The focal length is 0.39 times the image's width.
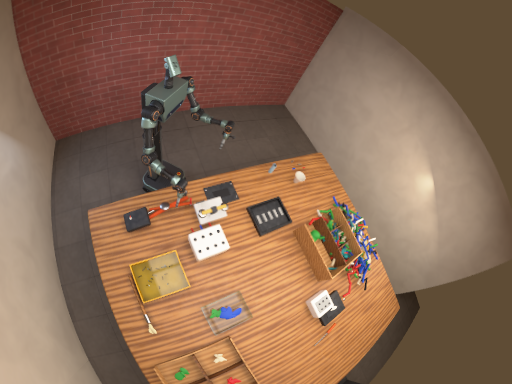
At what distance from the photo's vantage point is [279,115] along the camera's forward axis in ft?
13.060

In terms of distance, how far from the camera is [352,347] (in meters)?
1.531

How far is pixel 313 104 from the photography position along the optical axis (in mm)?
3581

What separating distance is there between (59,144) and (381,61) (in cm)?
513.9

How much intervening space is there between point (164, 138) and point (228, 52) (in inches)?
63.97

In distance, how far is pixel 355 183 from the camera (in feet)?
10.783

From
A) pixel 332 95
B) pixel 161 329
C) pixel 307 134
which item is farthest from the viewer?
pixel 307 134

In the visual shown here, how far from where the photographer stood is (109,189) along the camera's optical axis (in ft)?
6.929

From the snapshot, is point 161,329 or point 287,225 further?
point 287,225

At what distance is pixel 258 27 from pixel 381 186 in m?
3.121

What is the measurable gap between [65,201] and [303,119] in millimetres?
4412

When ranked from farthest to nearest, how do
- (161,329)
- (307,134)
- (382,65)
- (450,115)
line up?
(307,134) > (382,65) > (450,115) > (161,329)

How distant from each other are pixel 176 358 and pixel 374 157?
3.578 m

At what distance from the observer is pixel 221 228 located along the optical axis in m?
1.596

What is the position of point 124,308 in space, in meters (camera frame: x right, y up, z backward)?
(-0.999, -0.885, -1.110)

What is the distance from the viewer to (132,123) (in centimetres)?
266.1

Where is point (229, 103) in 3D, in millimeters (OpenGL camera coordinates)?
(-501, 1673, -3514)

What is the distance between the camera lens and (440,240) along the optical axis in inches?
80.51

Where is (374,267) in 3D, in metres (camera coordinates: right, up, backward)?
(1.514, -0.964, -2.124)

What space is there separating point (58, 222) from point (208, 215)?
209.6 cm

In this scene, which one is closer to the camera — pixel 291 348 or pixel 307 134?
pixel 291 348

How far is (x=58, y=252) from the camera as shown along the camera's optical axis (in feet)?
4.890

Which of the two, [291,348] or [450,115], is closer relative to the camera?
[291,348]
